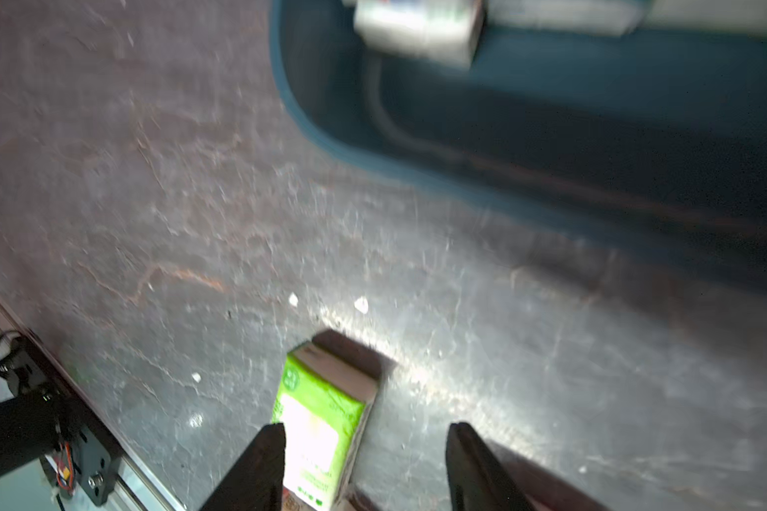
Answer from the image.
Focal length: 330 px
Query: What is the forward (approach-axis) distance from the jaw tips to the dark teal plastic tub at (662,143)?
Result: 7.1 cm
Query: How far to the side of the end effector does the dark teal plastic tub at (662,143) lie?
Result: 11.5 cm to the right
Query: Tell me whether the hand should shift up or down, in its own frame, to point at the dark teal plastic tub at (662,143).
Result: up
